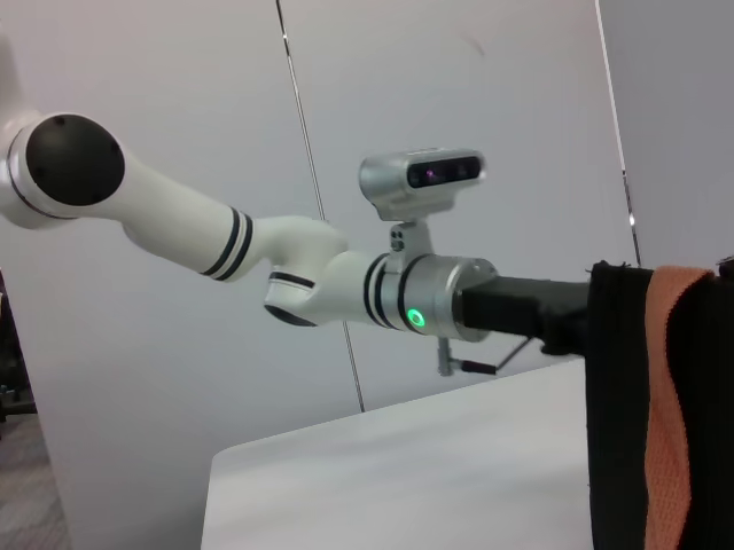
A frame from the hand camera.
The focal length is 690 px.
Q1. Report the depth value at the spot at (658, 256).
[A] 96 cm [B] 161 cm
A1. [A]

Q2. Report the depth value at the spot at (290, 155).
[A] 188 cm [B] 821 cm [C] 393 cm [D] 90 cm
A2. [D]

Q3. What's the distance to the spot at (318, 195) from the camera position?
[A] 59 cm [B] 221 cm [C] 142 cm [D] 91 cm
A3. [D]

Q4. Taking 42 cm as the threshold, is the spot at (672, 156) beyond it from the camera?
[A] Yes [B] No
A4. [A]

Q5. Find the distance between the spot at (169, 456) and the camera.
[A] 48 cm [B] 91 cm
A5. [B]

